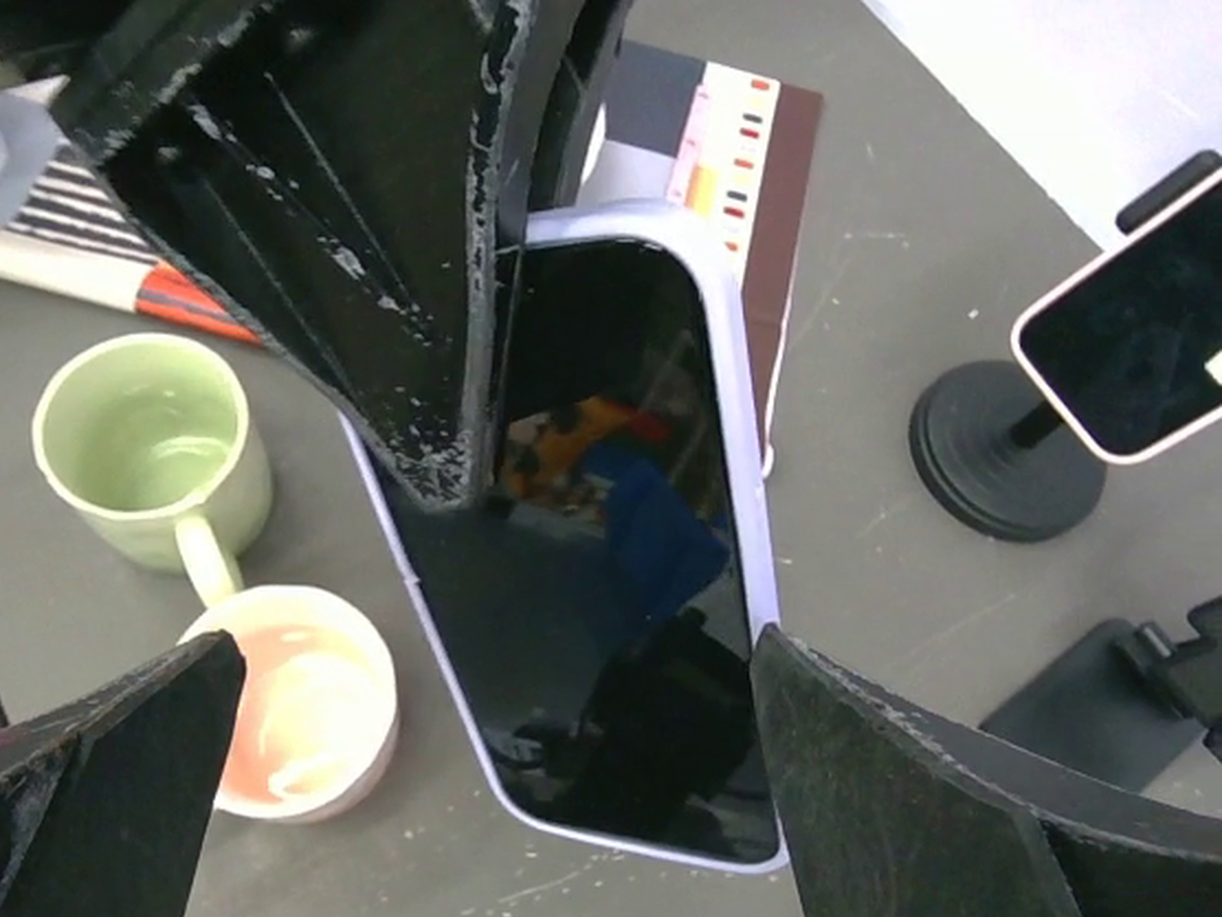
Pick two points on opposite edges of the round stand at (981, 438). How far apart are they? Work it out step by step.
Physical size ≈ 10.7 cm
Edges: (933, 384), (1063, 530)
Apparent size = sqrt((1063 - 933)^2 + (530 - 384)^2) = 195 px
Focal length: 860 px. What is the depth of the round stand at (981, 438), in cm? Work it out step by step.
Distance from the camera = focal length * physical size / apparent size = 860 * 10.7 / 195 = 47.2 cm
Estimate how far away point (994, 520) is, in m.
0.471
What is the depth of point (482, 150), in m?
0.104
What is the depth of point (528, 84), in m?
0.100
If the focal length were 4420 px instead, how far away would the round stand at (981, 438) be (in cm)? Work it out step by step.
Distance from the camera = focal length * physical size / apparent size = 4420 * 10.7 / 195 = 242.5 cm
